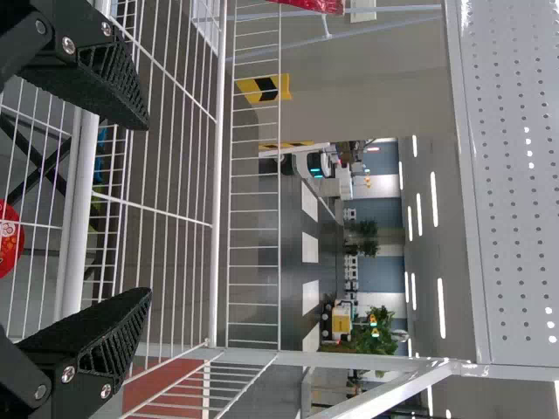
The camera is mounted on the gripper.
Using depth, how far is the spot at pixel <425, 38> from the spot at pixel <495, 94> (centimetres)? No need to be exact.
approx 125 centimetres

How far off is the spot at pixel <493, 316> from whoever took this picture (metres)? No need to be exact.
0.41 metres, roughly.

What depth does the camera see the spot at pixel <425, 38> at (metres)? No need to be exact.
Estimated at 1.50 metres.

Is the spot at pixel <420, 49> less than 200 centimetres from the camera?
Yep

